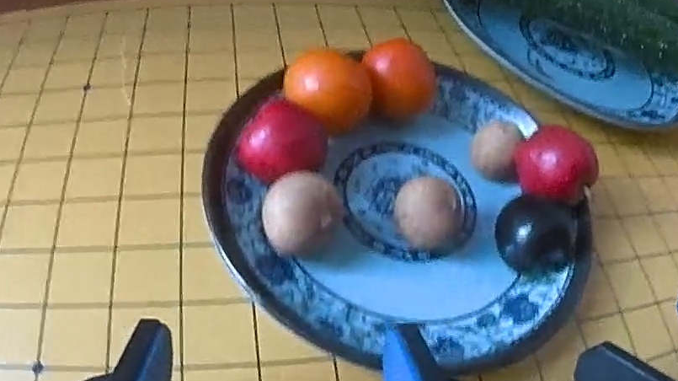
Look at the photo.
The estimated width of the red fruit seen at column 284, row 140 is 0.03 m.
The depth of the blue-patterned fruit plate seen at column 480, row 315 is 0.16 m.
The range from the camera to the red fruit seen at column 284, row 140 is 0.17 m.
